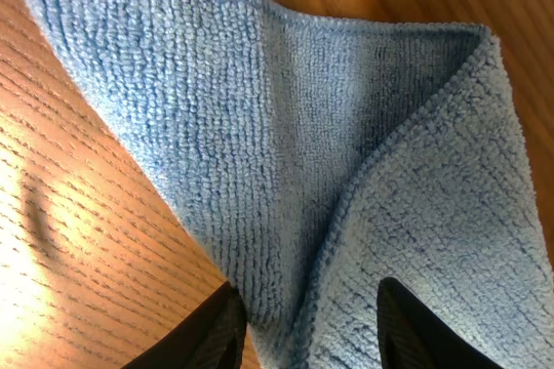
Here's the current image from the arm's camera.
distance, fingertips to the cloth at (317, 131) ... 5 cm.
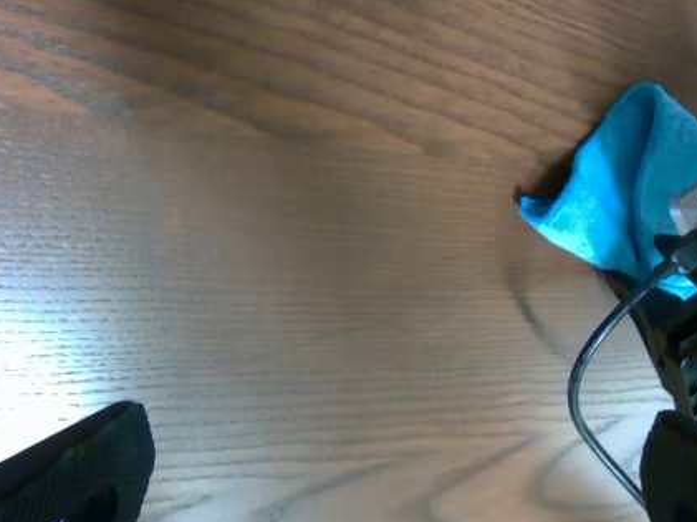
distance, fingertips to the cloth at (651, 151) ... 32 cm.
